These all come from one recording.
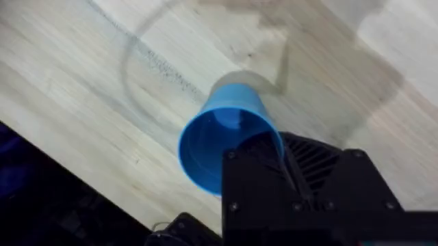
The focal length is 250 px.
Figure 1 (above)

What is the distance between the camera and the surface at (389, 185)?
Around 27.2cm.

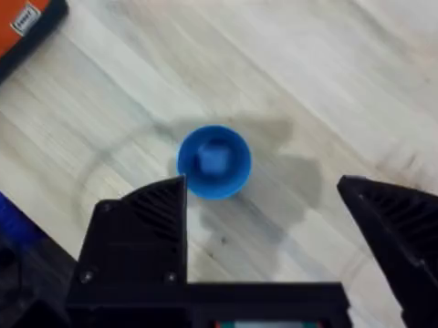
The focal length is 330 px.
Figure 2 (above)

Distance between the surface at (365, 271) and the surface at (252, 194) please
Around 17.5cm.

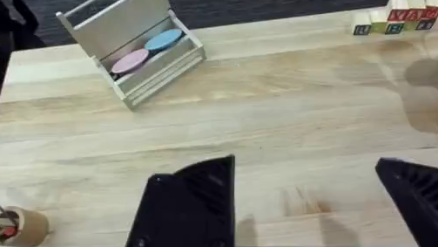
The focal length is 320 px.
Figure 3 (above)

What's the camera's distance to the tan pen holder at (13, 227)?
Around 50.4cm.

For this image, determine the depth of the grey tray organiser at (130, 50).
Around 66.2cm.

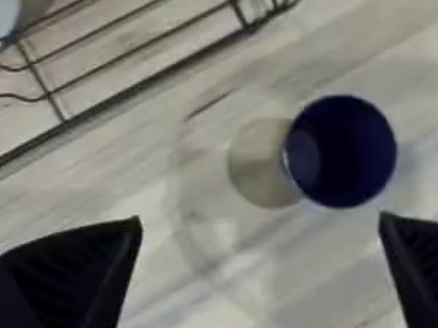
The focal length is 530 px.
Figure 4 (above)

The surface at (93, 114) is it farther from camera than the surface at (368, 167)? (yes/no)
Yes.

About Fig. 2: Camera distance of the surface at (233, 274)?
Around 44.0cm.

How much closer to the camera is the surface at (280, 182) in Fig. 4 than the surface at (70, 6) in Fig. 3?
155.6cm.

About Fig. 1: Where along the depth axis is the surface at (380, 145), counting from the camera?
Around 26.2cm.

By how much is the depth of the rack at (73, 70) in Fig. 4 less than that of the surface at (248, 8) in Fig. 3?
135.6cm.

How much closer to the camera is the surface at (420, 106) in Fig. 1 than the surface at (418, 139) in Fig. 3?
27.8cm.

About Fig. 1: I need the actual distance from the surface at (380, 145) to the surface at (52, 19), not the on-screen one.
Around 38.8cm.

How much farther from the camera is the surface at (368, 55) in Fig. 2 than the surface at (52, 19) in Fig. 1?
16.8cm.

